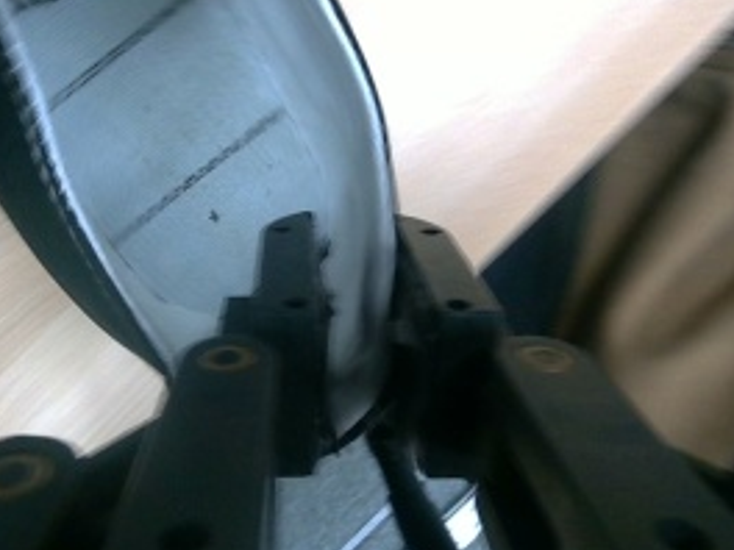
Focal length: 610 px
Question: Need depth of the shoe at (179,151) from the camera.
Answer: 0.146 meters

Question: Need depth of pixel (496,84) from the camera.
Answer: 0.178 meters

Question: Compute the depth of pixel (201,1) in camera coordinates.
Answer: 0.132 meters

